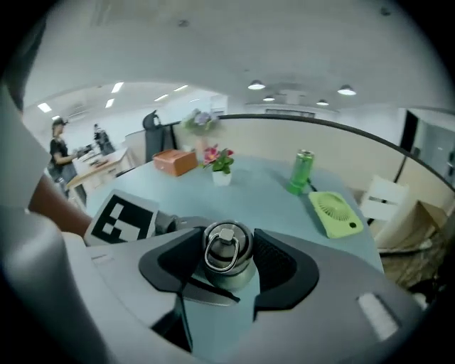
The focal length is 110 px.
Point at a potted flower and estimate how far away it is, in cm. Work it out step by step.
Pixel: (220, 161)
Edges: (203, 164), (230, 165)
Span in pixels = sqrt((230 - 203)**2 + (165 - 164)**2) = 27 px
Physical span ~ 8.8 cm
Depth = focal length * physical span / span in pixels = 110 * 8.8 / 27 = 35.9 cm
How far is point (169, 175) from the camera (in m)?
0.487
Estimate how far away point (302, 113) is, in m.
4.908
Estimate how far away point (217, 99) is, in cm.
453.0
